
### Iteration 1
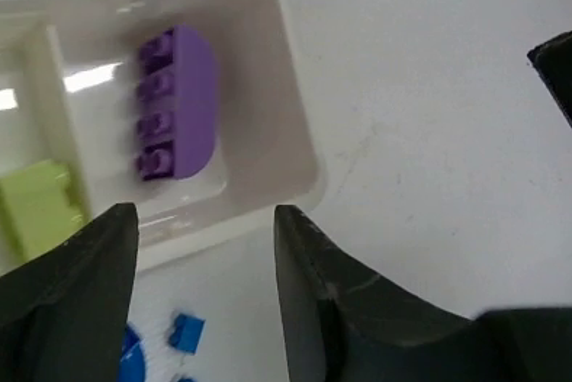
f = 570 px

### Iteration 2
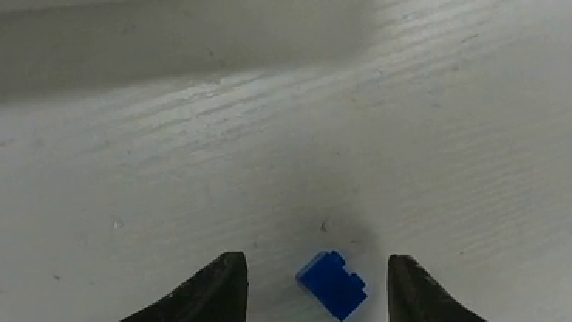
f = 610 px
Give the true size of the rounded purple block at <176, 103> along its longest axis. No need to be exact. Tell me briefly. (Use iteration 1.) End to end, the rounded purple block at <176, 103> spans about 62 millimetres.
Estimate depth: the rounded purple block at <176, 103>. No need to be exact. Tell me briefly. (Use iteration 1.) The depth of the rounded purple block at <176, 103> is 226 millimetres.
